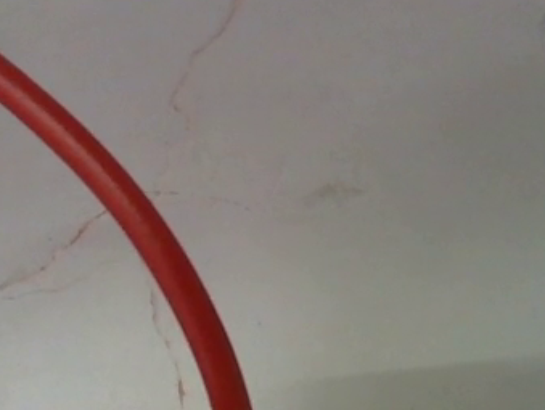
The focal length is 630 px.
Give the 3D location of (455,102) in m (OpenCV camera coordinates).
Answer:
(0.025, -0.014, 0.090)

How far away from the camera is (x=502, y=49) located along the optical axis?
0.088 metres

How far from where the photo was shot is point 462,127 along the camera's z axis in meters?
0.090

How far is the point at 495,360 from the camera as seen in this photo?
0.091 m

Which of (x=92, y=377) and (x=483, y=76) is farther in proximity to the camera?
(x=92, y=377)

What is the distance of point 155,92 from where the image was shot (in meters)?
0.107

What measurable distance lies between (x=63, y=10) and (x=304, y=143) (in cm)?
5.0

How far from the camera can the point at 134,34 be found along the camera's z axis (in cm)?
10.8

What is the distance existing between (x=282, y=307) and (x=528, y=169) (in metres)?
0.042

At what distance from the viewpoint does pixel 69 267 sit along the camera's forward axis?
0.117 m

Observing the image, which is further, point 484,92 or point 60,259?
point 60,259

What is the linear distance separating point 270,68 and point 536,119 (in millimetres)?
39

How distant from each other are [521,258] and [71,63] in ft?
0.266

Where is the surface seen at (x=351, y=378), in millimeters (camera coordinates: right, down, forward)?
(12, 28, 99)

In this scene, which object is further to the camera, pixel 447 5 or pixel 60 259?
pixel 60 259

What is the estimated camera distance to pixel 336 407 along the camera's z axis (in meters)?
0.100

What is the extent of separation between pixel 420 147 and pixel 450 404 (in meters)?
0.038

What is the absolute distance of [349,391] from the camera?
0.099m

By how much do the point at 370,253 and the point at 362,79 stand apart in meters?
0.026

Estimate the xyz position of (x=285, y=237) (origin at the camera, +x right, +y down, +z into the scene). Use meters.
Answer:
(0.002, 0.005, 0.101)

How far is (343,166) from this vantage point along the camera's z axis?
3.82 inches
